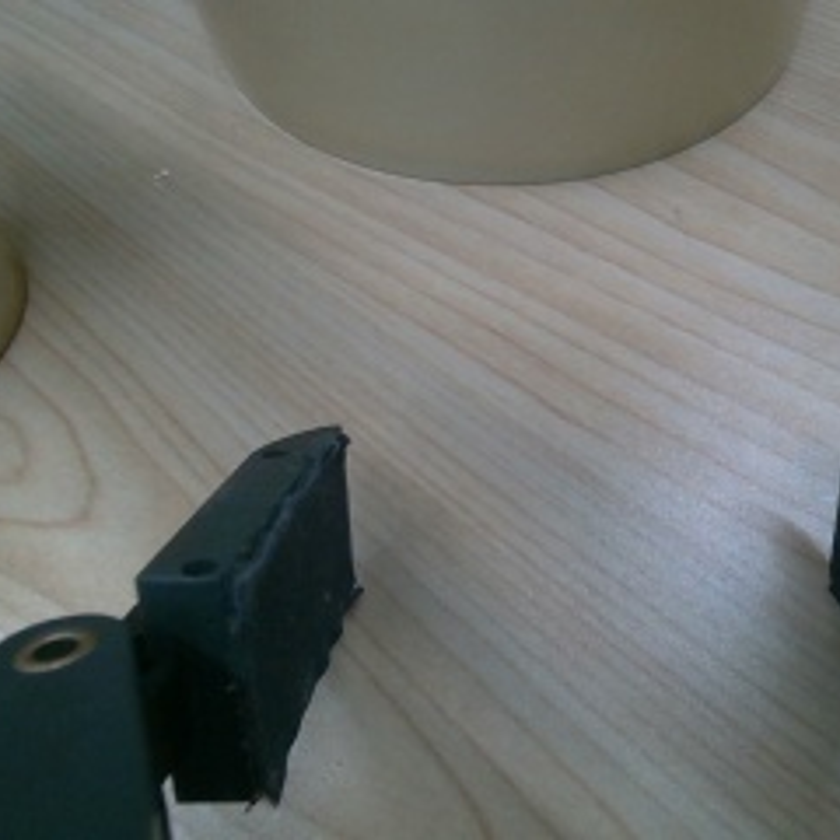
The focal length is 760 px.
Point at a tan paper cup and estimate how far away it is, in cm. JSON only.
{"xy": [488, 92], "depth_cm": 12.6}
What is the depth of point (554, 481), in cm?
11.3
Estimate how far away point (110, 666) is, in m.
0.057
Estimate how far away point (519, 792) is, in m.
0.092
